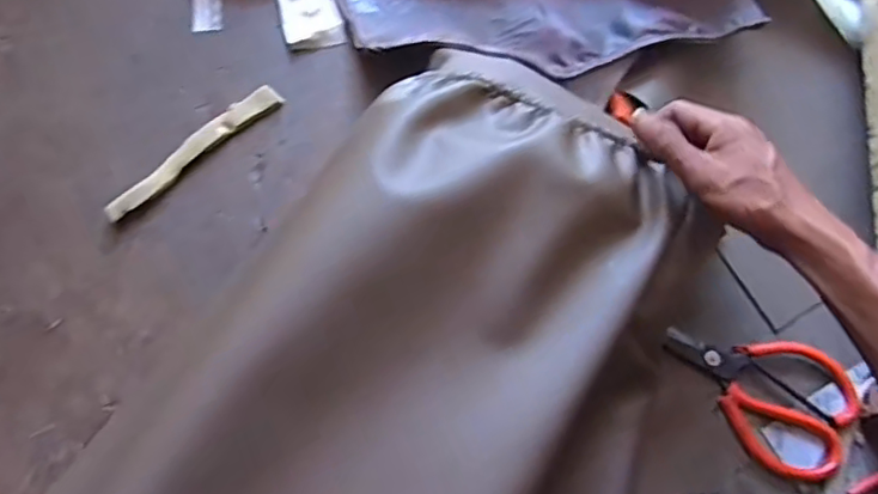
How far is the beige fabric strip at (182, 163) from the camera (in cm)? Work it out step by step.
Opposite edges: (105, 218), (275, 91)
Real size ≈ 19.1 cm
Size in pixels = √((275 - 105)² + (218 - 91)²) = 212 px
Focal length ≈ 700 px
Depth = focal length · real size / size in pixels = 700 · 19.1 / 212 = 63.1 cm
